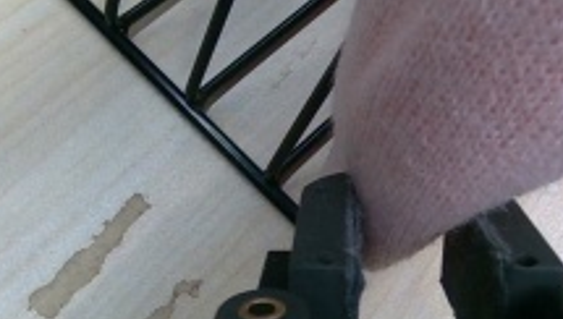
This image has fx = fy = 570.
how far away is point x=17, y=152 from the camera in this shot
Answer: Roughly 163 mm
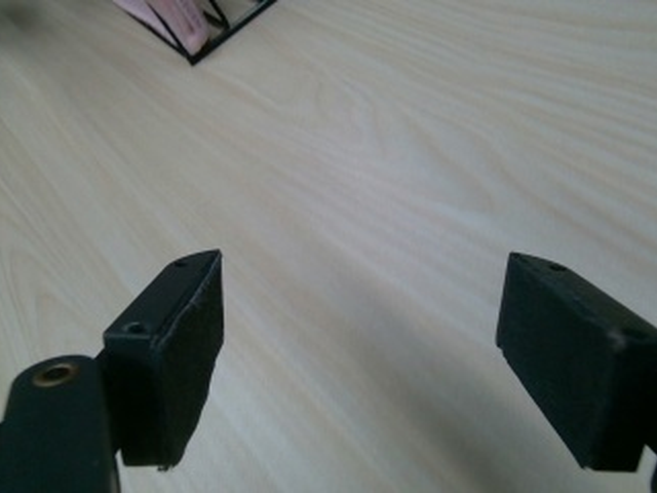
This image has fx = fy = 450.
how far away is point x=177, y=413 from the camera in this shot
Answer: Roughly 73 mm
